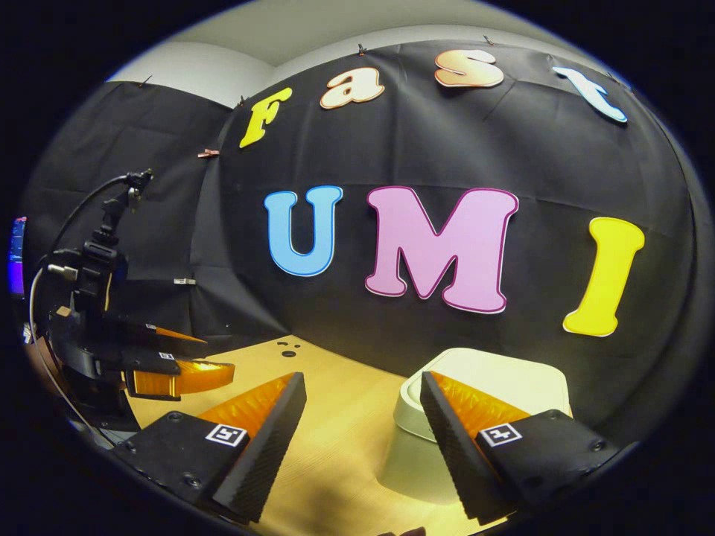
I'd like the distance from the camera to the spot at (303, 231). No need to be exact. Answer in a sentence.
The distance between the camera and the spot at (303, 231) comes out to 69cm.
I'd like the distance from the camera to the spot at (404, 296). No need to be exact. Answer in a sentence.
Along the camera's viewing axis, the spot at (404, 296) is 57cm out.
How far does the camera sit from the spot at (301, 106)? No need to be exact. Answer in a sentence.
Judging by eye, the spot at (301, 106) is 63cm from the camera.
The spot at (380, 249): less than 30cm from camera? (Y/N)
N.
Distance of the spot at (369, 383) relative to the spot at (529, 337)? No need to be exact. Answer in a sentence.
The direct distance between the spot at (529, 337) and the spot at (369, 383) works out to 47cm.
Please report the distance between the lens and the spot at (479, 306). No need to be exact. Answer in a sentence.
The distance from the camera to the spot at (479, 306) is 47cm.
